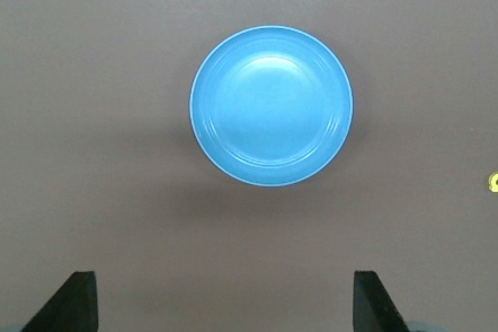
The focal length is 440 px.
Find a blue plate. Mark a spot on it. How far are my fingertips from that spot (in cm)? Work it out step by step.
Where the fingertips would meet: at (226, 279), depth ≈ 16.4 cm
Blue plate: at (272, 106), depth ≈ 55.2 cm
Forward = object depth - fingertip depth = 55.2 - 16.4 = 38.8 cm
Right of the fingertips ≈ 3.4 cm
Down from the fingertips ≈ -7.2 cm
Distance = sqrt(forward^2 + right^2 + down^2) = sqrt(38.8^2 + 3.4^2 + (-7.2)^2) = 39.6 cm
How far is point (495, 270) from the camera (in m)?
0.597
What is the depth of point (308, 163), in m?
0.555
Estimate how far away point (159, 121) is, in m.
0.559
